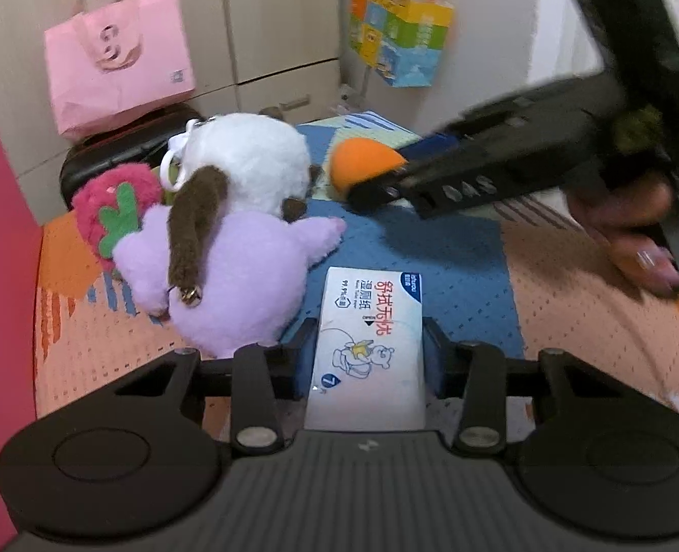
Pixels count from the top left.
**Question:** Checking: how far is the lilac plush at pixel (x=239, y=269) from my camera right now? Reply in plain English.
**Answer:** The estimated depth of the lilac plush at pixel (x=239, y=269) from the camera is 0.156m.

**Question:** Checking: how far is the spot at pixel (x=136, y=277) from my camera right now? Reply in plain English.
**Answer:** The estimated depth of the spot at pixel (x=136, y=277) from the camera is 0.165m.

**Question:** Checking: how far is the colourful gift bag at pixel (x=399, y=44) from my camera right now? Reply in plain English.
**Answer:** The estimated depth of the colourful gift bag at pixel (x=399, y=44) from the camera is 0.652m.

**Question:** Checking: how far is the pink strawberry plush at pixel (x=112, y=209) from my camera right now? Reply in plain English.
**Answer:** The estimated depth of the pink strawberry plush at pixel (x=112, y=209) from the camera is 0.179m.

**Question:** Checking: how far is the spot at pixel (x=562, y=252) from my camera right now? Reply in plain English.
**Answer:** The estimated depth of the spot at pixel (x=562, y=252) from the camera is 0.204m.

